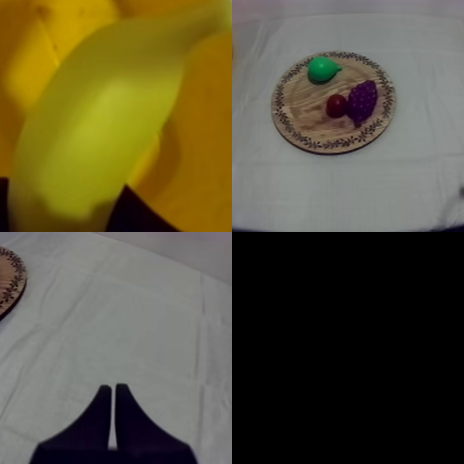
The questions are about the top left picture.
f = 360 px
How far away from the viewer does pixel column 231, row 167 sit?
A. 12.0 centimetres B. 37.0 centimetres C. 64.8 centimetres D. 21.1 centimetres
D. 21.1 centimetres
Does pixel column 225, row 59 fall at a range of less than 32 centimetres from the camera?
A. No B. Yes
B. Yes
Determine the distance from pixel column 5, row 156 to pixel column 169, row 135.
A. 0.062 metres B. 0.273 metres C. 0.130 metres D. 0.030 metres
C. 0.130 metres
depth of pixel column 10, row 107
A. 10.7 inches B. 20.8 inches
A. 10.7 inches
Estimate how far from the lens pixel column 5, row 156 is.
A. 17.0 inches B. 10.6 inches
B. 10.6 inches
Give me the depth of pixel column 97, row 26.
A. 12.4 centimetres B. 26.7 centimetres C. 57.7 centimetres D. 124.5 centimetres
B. 26.7 centimetres
